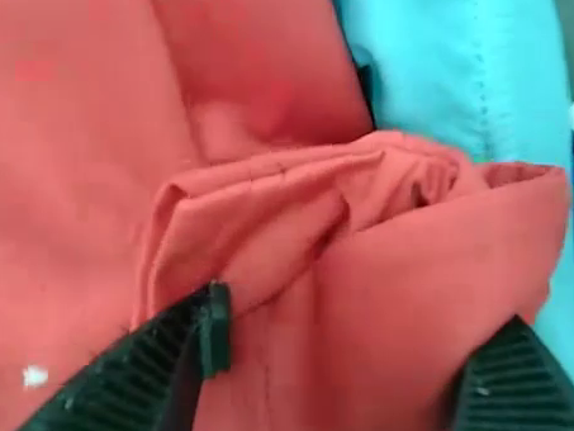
Input: How far into the scene is the teal shirt located at column 461, row 13, counting from the camera (millimetres)?
Output: 130 millimetres
Input: Can you tell if pixel column 408, row 126 is more than 200 millimetres away from the camera? (yes/no)
Output: No
Input: What depth does the camera see pixel column 164, row 316 at (millimetres)?
Output: 111 millimetres
Input: Is pixel column 510, row 75 farther from the camera than pixel column 132, row 403? (yes/no)
Output: Yes
Input: Please verify whether the lens is less than 120 millimetres from pixel column 501, row 417. (yes/no)
Output: Yes
Input: How far from the camera would you say pixel column 515, row 375 is (millimetres)?
Output: 95 millimetres
Input: How far from the camera would you say pixel column 198, row 346 is (millimetres)?
Output: 113 millimetres
